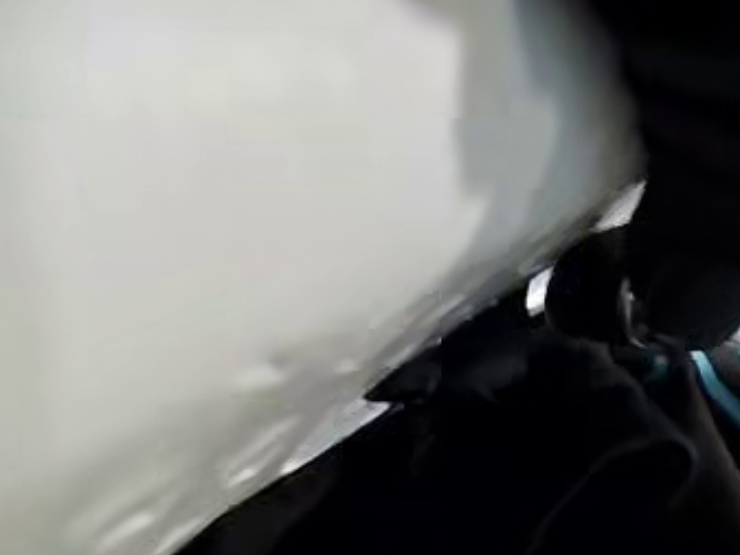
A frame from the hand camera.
What's the depth of the point at (402, 189) in this frame? Tell me briefly. -> Somewhere near 8.0 centimeters.
Between the point at (117, 378) and the point at (534, 255), how far is it? Tell me briefly. -> My estimate is 6.4 centimeters.
How distant is the point at (167, 187) from the point at (402, 189)? Tell me briefly. -> ~2.9 centimeters
the depth at the point at (117, 378)? Tell me briefly. -> It's roughly 7.1 centimeters from the lens.
So how far away from us is the point at (534, 255) in this picture? Tell me briefly. -> The point at (534, 255) sits about 10.7 centimeters away.
What depth does the camera see the point at (167, 187) at? Tell me briefly. -> The camera is 5.9 centimeters from the point at (167, 187).
How far away does the point at (290, 176) sit from the point where this was shot? Tell me briefly. -> That's 6.7 centimeters.
